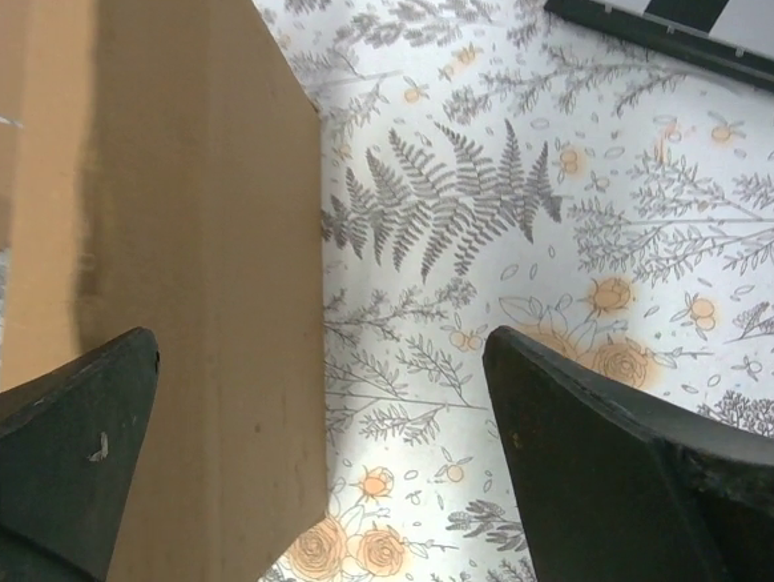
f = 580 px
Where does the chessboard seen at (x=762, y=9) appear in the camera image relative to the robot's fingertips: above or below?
above
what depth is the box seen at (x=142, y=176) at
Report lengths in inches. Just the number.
7.7
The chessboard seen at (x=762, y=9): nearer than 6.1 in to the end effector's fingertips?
no
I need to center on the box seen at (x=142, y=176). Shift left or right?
left
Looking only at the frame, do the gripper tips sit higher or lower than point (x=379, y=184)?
lower
